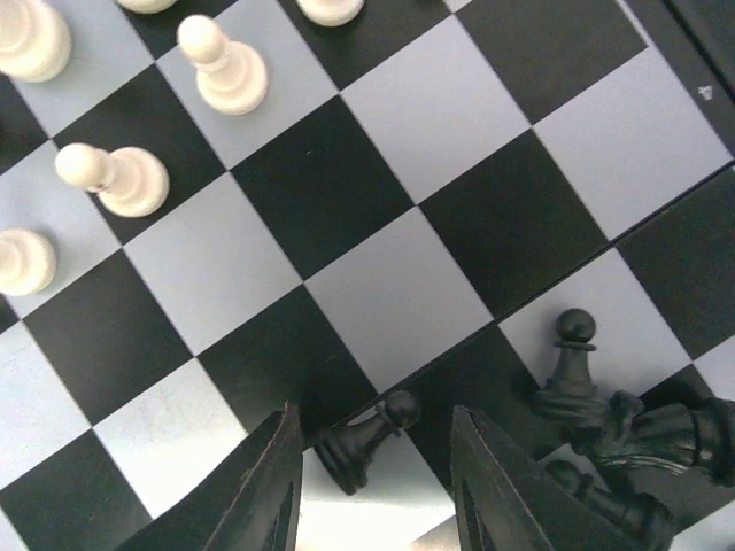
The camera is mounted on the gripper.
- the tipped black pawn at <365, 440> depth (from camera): 9.7 centimetres
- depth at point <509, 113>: 10.1 centimetres
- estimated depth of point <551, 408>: 9.4 centimetres
